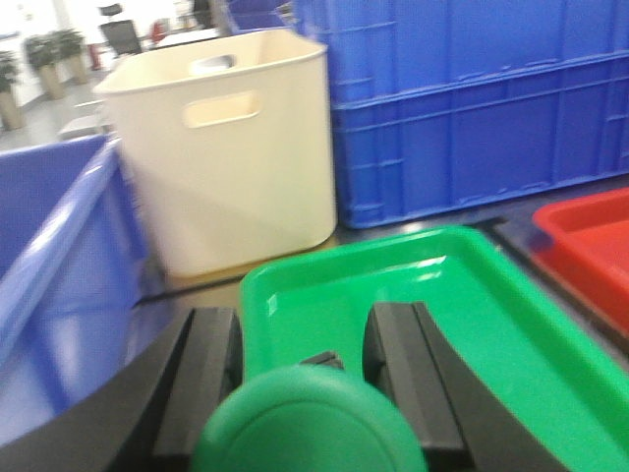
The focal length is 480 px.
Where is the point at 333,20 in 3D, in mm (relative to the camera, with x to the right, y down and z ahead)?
(33, -209, 519)

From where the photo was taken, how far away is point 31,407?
292 millimetres

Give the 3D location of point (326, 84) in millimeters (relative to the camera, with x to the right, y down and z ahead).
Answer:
(27, -148, 546)

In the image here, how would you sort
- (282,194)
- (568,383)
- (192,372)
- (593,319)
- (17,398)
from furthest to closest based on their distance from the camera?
(282,194), (593,319), (568,383), (17,398), (192,372)

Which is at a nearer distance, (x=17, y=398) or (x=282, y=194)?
(x=17, y=398)

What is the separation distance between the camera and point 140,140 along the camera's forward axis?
1.626 ft

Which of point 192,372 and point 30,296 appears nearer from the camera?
point 192,372

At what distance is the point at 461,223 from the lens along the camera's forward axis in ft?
1.989

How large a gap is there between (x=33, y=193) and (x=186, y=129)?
220 millimetres

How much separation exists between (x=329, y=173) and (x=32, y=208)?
0.356 metres

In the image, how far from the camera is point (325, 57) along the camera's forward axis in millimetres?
554

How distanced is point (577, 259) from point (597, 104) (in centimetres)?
24.8

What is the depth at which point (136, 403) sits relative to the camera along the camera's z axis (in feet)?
0.249

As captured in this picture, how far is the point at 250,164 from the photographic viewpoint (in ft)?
1.737

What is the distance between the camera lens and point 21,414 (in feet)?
0.923

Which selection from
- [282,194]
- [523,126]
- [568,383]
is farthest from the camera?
[523,126]

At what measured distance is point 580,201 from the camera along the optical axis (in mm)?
546

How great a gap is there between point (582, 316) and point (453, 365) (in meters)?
0.402

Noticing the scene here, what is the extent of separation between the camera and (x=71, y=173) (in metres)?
0.572

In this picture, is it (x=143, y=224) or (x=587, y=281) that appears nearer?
(x=587, y=281)

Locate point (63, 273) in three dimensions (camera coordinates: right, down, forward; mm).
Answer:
(-176, 43, 360)

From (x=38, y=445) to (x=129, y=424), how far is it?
0.012 metres

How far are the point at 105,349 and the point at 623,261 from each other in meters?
0.502
